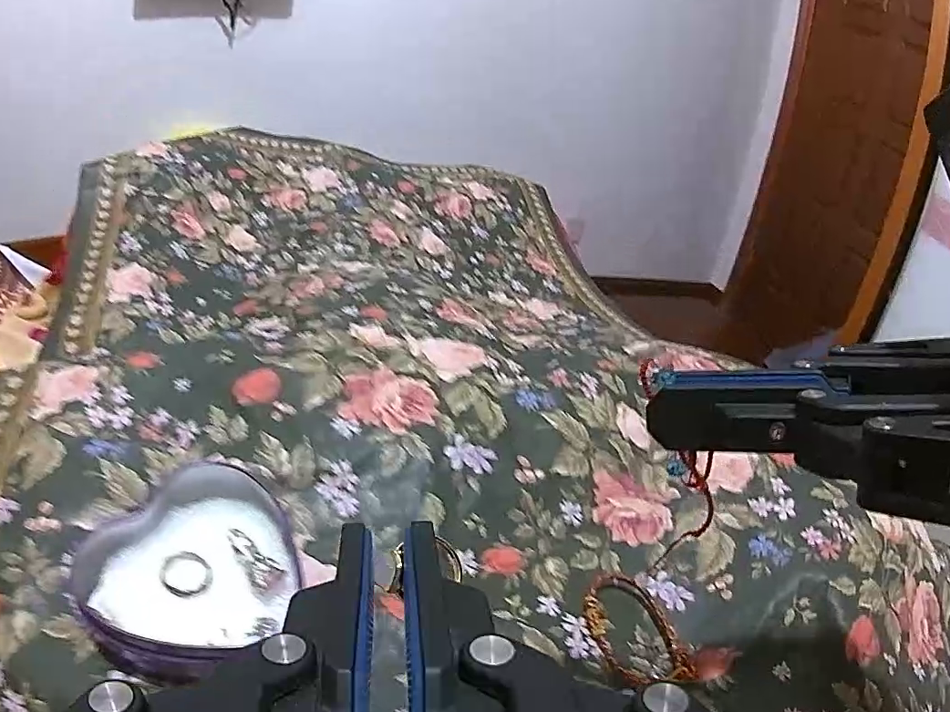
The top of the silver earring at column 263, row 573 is 19 mm above the table.
